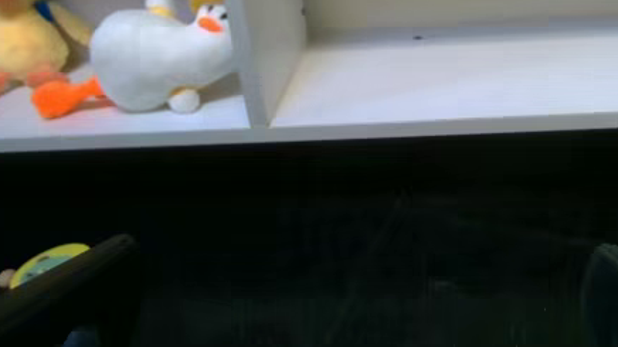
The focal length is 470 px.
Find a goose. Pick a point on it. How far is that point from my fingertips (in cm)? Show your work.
Where the fingertips would meet: at (366, 247), depth ≈ 9.9 cm
Goose: at (156, 58), depth ≈ 32.7 cm
Ahead = object depth - fingertip depth = 32.7 - 9.9 = 22.8 cm
Right of the fingertips ≈ -14.7 cm
Down from the fingertips ≈ -6.3 cm
Straight-line distance = √(ahead² + right² + down²) = √(22.8² + (-14.7)² + (-6.3)²) = 27.8 cm
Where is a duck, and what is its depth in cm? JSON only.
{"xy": [7, 30], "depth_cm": 40.3}
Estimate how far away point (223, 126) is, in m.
0.324
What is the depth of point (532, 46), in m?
0.410
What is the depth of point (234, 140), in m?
0.324
